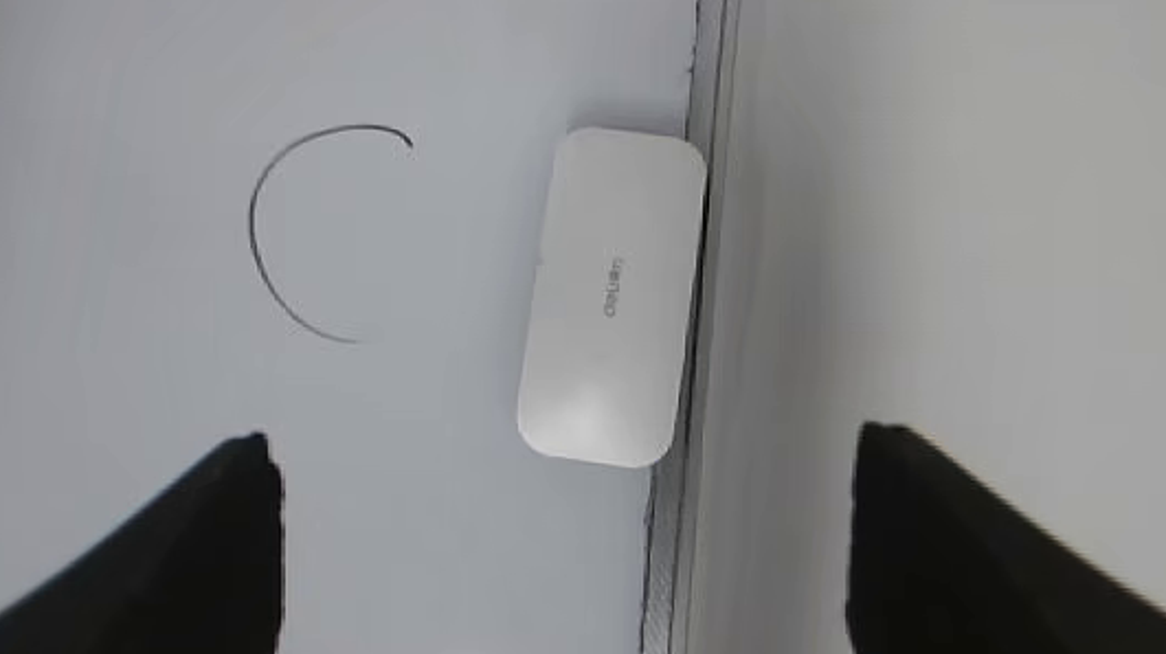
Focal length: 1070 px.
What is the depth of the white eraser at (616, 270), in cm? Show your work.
Actual size ≈ 13.1 cm
Edges: (590, 459), (636, 133)
Size in pixels = √((636 − 590)² + (459 − 133)²) = 329 px
Depth = focal length × actual size ÷ size in pixels = 1070 × 13.1 ÷ 329 = 42.6 cm
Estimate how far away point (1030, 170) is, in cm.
40.8
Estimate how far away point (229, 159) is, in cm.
44.2
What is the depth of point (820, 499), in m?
0.41
